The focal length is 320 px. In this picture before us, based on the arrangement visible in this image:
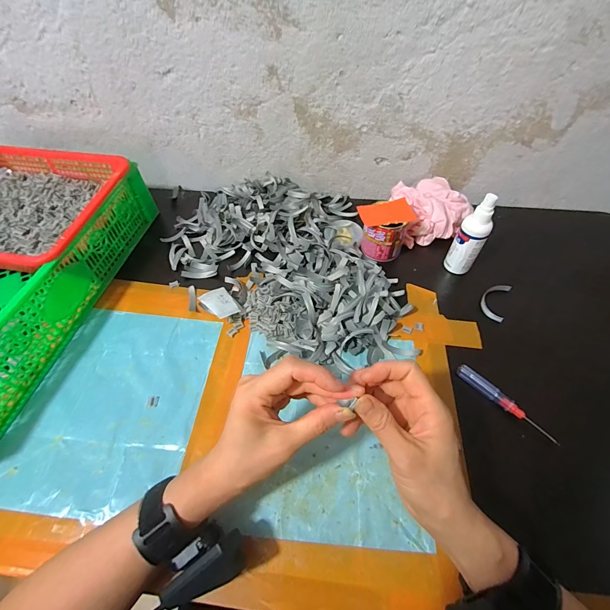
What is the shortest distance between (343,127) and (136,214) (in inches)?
15.10

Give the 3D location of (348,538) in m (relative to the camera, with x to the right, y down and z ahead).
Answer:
(0.042, 0.224, 0.307)

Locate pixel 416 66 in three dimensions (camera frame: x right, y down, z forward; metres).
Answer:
(0.157, -0.338, 0.453)

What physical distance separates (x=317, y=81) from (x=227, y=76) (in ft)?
0.45

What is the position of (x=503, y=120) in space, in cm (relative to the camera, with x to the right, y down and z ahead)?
(30.7, -28.6, 49.5)

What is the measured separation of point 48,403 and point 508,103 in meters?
0.75

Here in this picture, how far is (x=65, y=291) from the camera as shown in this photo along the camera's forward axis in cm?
43.0

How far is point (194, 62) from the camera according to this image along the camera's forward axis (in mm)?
478

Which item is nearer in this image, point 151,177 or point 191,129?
point 191,129

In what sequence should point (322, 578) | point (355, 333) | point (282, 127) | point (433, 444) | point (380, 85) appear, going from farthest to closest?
point (282, 127) → point (380, 85) → point (355, 333) → point (322, 578) → point (433, 444)

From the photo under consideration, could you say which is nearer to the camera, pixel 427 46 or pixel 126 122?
pixel 427 46

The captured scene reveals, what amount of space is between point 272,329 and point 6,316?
0.30 metres

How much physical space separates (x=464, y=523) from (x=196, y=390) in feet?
0.99

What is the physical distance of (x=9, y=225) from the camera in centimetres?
50.7

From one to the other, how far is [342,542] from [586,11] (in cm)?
66.4

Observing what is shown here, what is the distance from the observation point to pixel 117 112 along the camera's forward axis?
1.813 ft

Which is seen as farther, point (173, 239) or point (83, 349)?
point (173, 239)

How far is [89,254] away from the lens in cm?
46.3

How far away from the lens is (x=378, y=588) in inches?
11.26

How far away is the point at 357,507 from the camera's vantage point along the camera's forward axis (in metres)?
0.32

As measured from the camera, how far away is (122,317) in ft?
1.52

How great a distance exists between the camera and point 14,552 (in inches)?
11.78

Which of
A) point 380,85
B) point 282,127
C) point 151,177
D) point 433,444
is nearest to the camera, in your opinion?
point 433,444
